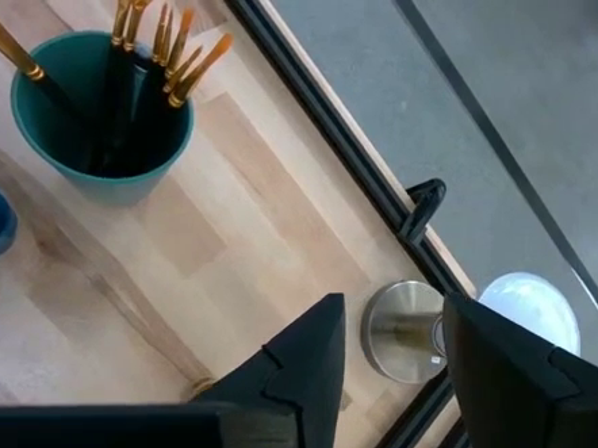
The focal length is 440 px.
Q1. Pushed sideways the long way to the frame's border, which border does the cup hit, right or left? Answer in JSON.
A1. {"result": "right"}

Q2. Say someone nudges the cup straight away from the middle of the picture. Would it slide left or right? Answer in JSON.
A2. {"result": "left"}

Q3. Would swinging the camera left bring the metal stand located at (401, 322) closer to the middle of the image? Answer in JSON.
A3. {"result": "no"}

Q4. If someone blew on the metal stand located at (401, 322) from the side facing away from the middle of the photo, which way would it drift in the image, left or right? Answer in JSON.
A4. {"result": "left"}

